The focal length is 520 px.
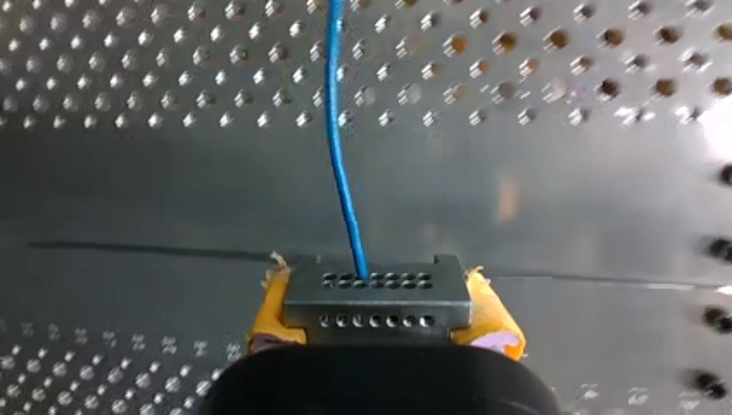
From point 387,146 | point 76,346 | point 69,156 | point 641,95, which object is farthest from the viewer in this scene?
point 76,346

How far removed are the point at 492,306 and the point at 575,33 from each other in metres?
0.138

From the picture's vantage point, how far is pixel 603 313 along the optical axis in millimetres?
226

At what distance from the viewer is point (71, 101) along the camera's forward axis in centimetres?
27.3

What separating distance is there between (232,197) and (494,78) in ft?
0.450

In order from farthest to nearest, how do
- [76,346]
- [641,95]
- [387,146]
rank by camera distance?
[76,346] → [387,146] → [641,95]

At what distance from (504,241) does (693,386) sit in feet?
0.329

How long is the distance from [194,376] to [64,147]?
0.468 feet

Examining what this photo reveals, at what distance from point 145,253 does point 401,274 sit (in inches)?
8.16

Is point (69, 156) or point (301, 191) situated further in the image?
point (69, 156)

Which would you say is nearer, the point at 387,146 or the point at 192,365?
the point at 387,146

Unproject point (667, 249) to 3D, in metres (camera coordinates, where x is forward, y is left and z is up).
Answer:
(0.214, -0.123, -0.011)

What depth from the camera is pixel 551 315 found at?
0.763 ft

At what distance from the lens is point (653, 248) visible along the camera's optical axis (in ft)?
0.707

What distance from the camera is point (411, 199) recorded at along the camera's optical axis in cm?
23.7

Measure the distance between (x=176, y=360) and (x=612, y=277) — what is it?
0.230m

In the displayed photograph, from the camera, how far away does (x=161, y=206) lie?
27.3 centimetres

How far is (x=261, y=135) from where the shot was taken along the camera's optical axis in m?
0.250

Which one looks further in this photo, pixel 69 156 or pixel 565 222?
pixel 69 156

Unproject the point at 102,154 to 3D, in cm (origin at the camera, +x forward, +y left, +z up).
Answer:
(27.5, 14.0, 3.5)

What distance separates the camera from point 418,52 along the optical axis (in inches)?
8.76

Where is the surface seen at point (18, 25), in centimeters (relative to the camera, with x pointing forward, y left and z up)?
(27.1, 18.3, 10.3)

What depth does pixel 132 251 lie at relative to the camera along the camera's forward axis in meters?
0.285
